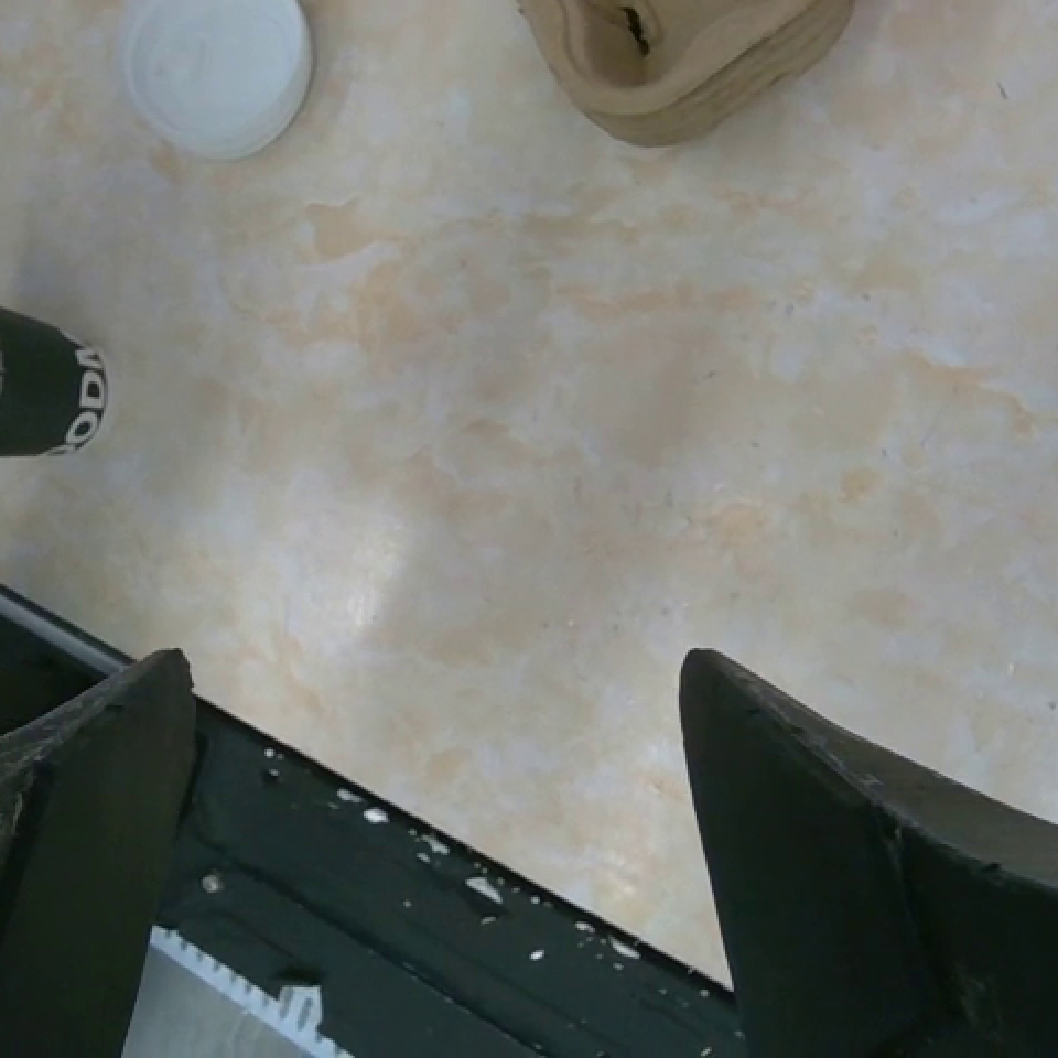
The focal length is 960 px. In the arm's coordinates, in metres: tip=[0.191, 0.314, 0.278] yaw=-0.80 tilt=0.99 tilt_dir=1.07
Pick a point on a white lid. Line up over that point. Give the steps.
White lid: pixel (217, 54)
Where the gripper would land: (705, 619)
Gap right in the picture ≈ -0.220 m
Gap up in the picture ≈ 0.265 m
Picture right, in the arm's axes = (cos(yaw), sin(yaw)) = (cos(-0.80), sin(-0.80)) = (0.697, -0.717)
Picture up, in the arm's axes = (-sin(yaw), cos(yaw)) = (0.717, 0.697)
Move = gap right · picture right + gap up · picture up = -0.220 · (0.697, -0.717) + 0.265 · (0.717, 0.697) = (0.037, 0.342) m
Goal = tip + move = (0.191, 0.314) + (0.037, 0.342) = (0.228, 0.656) m
Distance to move = √(0.037² + 0.342²) = 0.344 m
Lined up before the move (within 0.02 m)? 0.344 ≥ 0.02, so no
